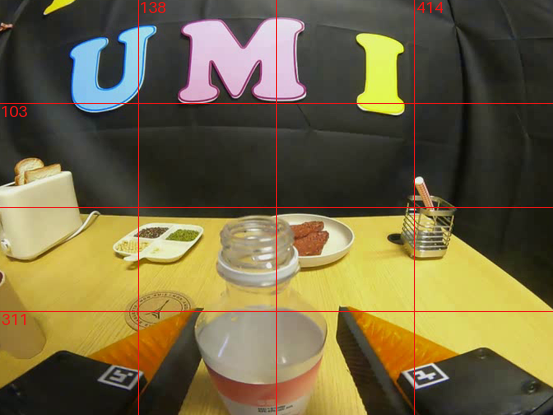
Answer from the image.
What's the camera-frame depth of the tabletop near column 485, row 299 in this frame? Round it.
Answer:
Approximately 11 inches
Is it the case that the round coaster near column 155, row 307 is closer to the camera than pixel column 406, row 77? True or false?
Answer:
True
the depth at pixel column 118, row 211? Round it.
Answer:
Approximately 28 inches
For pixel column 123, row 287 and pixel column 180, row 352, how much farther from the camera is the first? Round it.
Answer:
Approximately 8 inches
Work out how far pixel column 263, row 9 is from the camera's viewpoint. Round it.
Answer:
Approximately 22 inches
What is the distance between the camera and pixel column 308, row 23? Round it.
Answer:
Approximately 23 inches
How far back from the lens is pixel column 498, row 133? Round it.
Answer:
Approximately 23 inches
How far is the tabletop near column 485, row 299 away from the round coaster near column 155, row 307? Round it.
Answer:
Approximately 17 inches
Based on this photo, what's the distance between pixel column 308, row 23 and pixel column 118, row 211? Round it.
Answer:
Approximately 33 inches
